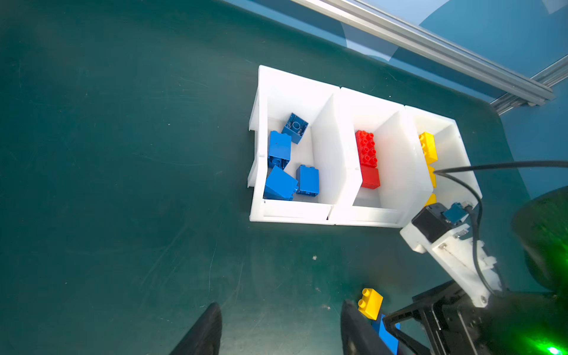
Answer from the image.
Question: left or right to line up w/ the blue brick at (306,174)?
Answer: Right

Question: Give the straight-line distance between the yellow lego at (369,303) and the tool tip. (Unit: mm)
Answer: About 227 mm

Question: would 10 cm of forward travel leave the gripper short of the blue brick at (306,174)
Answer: Yep

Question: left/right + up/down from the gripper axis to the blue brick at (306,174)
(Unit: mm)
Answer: Right by 41 mm, down by 26 mm

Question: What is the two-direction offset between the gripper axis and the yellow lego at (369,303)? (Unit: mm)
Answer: Right by 120 mm, down by 158 mm

